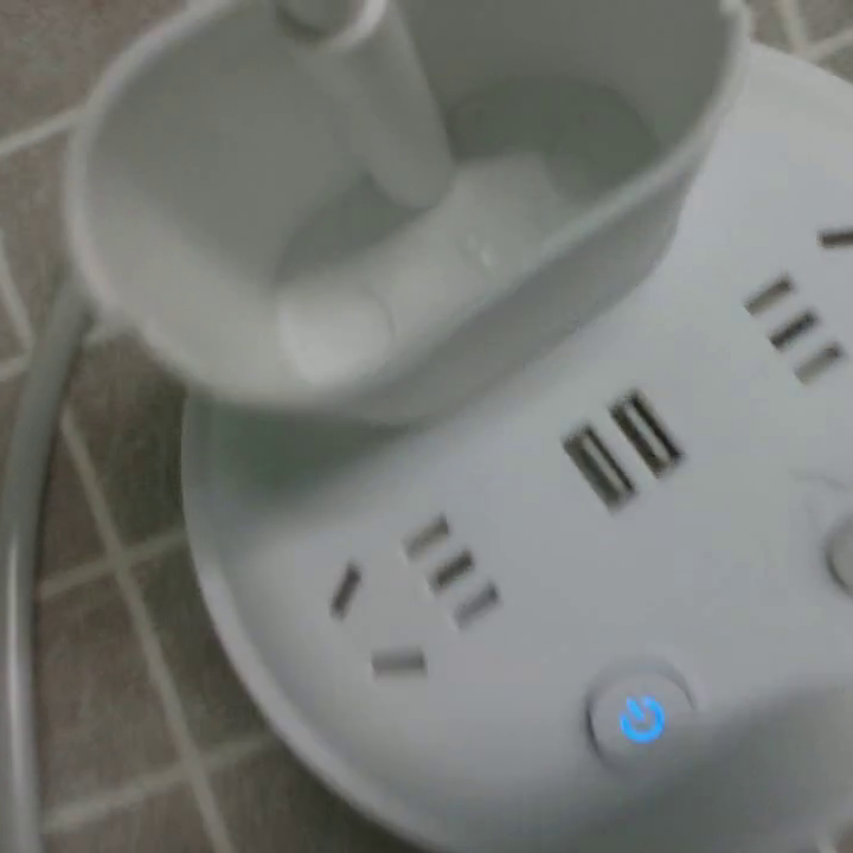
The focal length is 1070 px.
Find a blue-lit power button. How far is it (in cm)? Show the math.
Location: (640, 706)
Opposite edges: (593, 737), (686, 691)
Size in pixels = √((686 - 593)² + (737 - 691)²) = 104 px
True size ≈ 1.5 cm
Distance from the camera = focal length × true size / size in pixels = 1070 × 1.5 / 104 = 15.4 cm
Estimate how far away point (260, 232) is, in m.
0.14
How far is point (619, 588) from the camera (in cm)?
15.6
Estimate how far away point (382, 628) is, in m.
0.16
